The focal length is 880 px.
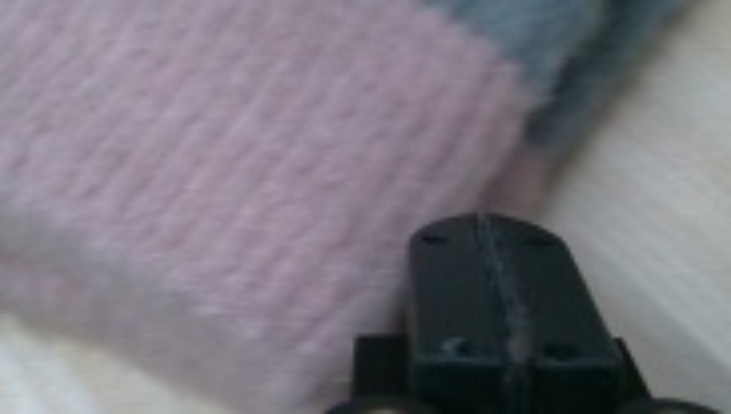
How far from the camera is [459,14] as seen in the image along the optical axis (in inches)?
5.21

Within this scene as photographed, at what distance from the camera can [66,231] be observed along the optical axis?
4.47 inches

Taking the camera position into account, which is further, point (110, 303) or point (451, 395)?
point (110, 303)

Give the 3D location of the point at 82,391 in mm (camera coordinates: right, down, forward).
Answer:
(-44, 29, 138)

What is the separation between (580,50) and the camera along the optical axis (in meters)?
0.138

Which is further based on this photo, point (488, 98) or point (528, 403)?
point (488, 98)

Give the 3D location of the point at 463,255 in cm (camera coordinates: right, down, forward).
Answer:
(1.0, 0.5, 9.2)

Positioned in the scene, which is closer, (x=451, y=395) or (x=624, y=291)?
(x=451, y=395)

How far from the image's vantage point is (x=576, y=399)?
72 millimetres

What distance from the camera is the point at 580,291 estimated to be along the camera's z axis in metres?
0.084

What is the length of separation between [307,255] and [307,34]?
0.040 metres

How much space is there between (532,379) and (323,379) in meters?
0.029

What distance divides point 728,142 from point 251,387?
83 mm

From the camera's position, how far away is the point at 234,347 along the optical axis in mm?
100

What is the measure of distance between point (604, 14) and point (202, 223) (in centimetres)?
7.2

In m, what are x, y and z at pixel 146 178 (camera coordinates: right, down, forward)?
(-0.029, -0.004, 0.116)

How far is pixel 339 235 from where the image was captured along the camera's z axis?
0.099 m

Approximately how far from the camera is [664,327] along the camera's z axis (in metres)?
0.125

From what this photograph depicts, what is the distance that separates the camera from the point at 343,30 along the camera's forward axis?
12.9cm

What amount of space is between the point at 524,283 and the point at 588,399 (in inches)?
0.65

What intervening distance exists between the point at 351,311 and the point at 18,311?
0.204 feet
